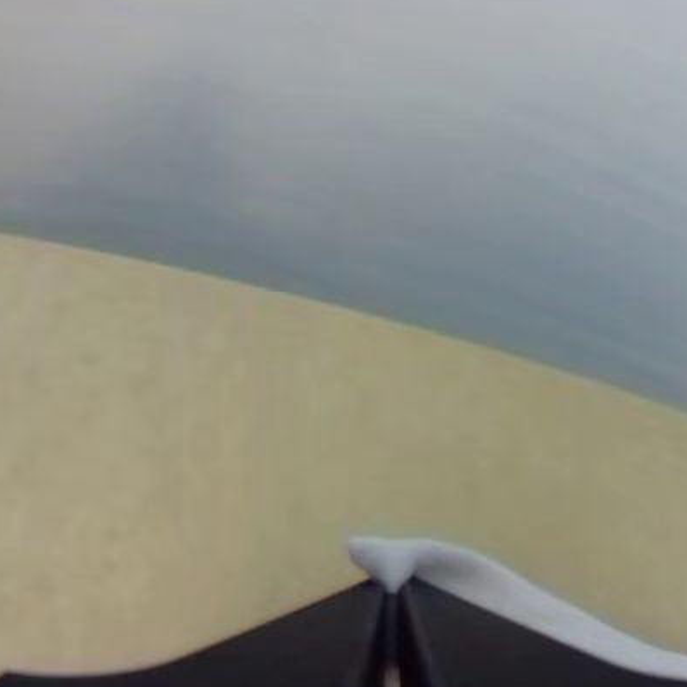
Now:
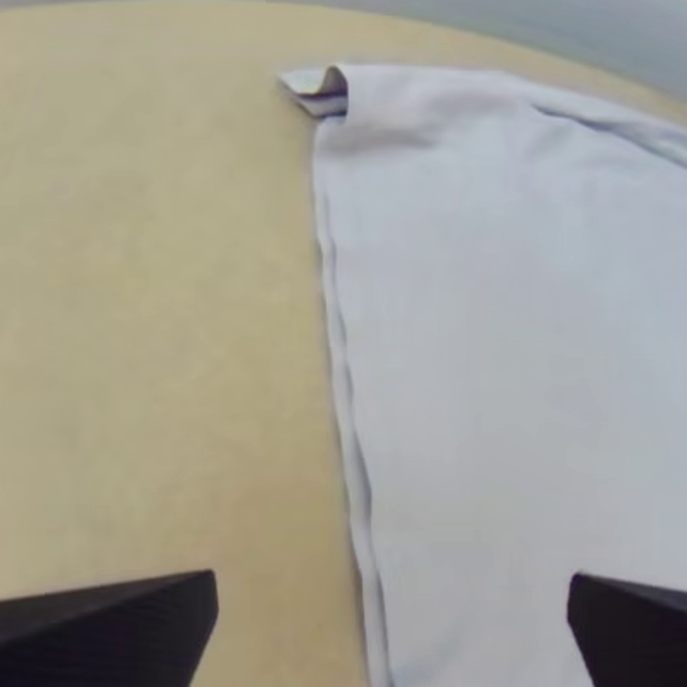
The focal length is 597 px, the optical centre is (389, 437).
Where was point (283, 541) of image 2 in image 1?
out of view
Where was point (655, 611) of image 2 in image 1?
on the gripper
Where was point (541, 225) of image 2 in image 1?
hidden
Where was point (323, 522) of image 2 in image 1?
out of view
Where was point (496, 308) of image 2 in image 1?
out of view
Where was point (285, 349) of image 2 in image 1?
out of view
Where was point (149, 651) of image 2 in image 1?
on the gripper
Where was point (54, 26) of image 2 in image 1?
out of view
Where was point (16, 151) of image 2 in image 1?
out of view
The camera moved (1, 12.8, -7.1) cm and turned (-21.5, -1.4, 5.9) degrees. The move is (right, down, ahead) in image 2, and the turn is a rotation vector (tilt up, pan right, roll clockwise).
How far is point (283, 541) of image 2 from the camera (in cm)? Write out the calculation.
Same point in image 1: out of view, so can't triangulate
Estimated depth: about 25.4 cm
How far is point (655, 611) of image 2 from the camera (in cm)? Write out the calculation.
Same point in image 1: it moves with the camera, so can't triangulate
Estimated depth: about 7.7 cm
